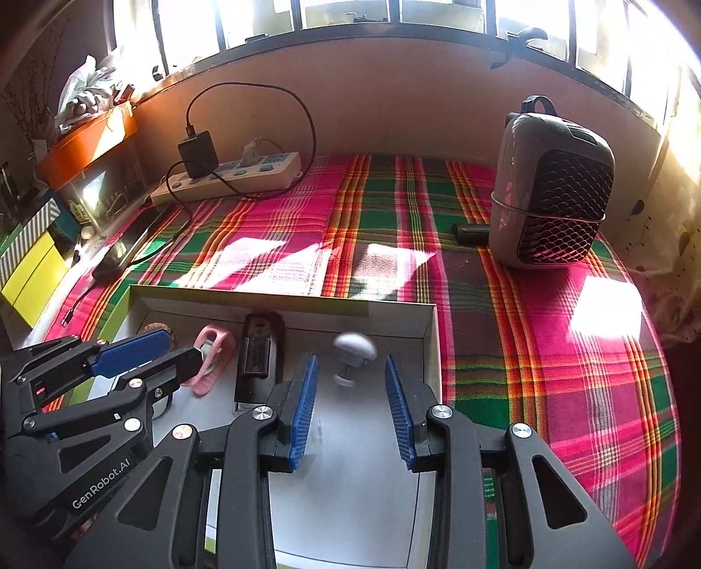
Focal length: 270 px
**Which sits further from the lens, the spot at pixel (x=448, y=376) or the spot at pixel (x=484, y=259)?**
The spot at pixel (x=484, y=259).

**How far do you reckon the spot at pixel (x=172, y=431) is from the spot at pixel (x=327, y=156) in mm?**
Around 413 millimetres.

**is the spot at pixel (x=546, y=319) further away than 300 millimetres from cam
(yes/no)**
No.

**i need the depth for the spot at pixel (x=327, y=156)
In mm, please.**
Around 384 millimetres.

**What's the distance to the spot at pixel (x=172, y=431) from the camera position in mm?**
Around 63 millimetres.

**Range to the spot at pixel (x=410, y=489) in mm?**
Around 108 millimetres.

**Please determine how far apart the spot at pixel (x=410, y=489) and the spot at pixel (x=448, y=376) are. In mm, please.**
Around 72 millimetres.

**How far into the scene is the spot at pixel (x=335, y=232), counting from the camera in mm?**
Around 249 millimetres.

